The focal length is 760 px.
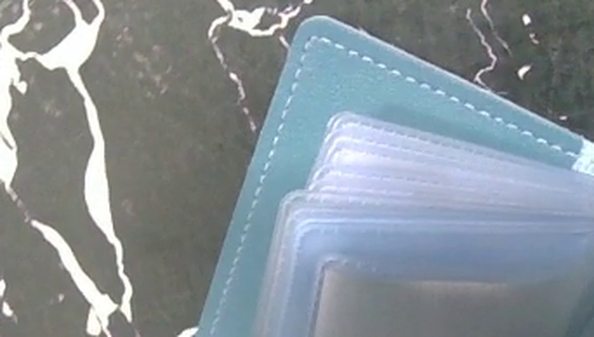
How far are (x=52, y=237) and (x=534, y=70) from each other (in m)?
0.123

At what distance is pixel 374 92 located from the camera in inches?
5.93

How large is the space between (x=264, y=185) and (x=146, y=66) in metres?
0.035

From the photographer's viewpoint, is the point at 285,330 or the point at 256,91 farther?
the point at 256,91

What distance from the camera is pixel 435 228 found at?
0.119m

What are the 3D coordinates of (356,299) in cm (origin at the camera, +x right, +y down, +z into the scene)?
(1.0, 2.1, 11.9)

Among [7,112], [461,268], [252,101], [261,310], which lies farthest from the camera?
[7,112]

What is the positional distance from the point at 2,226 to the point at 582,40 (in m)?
0.146

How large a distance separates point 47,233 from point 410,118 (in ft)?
0.324

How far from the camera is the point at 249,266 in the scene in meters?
0.173

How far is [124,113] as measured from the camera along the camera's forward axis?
17.6cm

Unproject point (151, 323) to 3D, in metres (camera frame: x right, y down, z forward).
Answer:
(-0.036, 0.039, 0.191)

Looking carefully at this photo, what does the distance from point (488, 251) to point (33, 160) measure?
11.7cm

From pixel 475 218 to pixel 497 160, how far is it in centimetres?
1.8

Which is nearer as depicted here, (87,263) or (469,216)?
(469,216)

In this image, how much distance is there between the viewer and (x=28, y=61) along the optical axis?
0.182 metres

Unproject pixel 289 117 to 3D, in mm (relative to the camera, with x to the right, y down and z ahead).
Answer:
(-1, -10, 159)

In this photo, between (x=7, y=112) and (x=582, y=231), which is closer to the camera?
(x=582, y=231)

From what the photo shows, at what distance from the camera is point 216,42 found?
0.163 m

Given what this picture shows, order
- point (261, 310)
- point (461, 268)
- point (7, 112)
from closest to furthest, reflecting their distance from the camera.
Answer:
point (461, 268), point (261, 310), point (7, 112)

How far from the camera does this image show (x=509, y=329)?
122 mm

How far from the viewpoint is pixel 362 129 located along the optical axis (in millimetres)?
146

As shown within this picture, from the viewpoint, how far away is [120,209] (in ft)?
0.605
